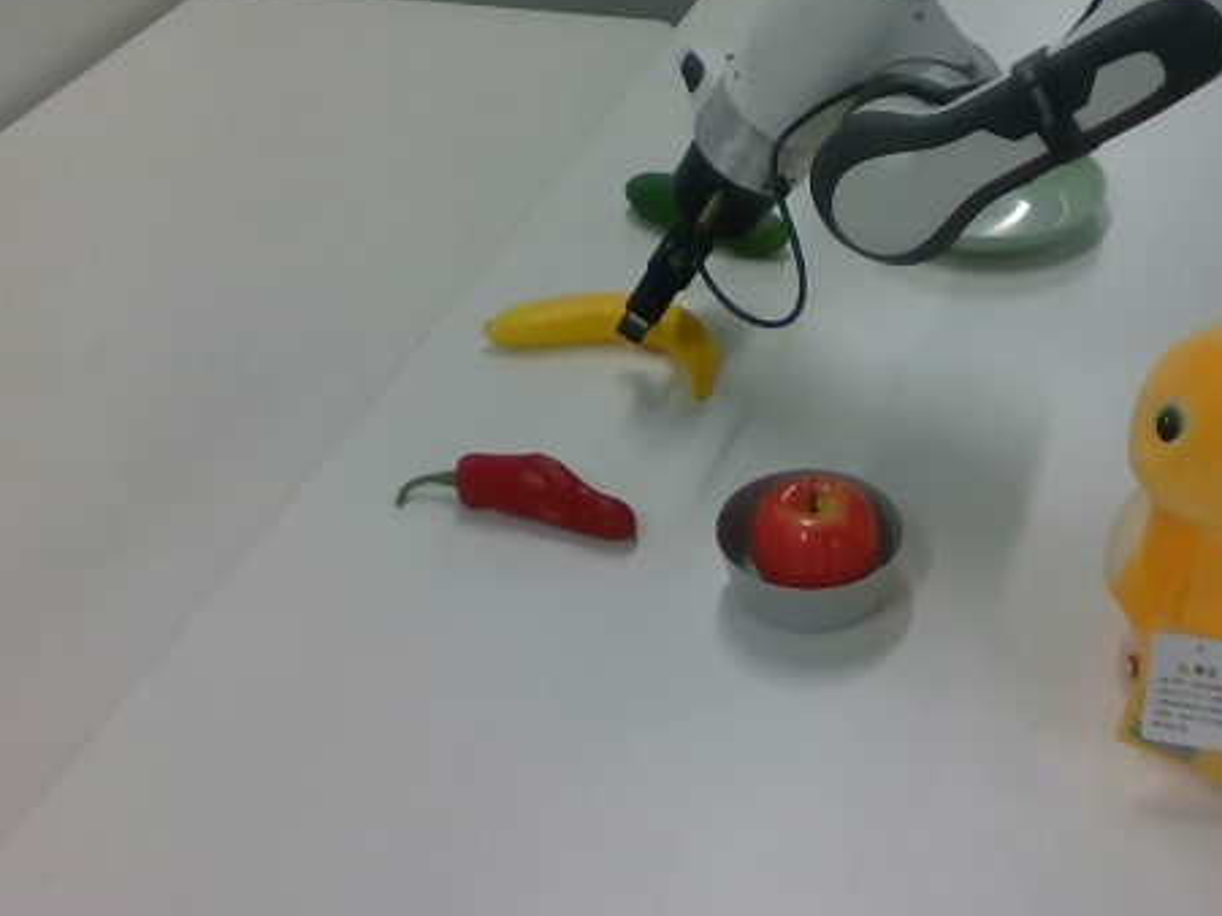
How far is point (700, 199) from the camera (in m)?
1.154
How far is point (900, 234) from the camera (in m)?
1.001
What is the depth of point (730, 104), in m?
1.099
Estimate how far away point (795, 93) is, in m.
1.067
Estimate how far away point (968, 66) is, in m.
1.055
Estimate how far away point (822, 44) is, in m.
1.038
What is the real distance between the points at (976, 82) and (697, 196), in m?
0.211
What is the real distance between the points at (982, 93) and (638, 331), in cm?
35.6
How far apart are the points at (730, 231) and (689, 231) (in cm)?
2.9
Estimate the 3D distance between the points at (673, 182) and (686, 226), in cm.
3.3
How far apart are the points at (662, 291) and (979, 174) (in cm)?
27.7
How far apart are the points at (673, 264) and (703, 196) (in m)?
0.052
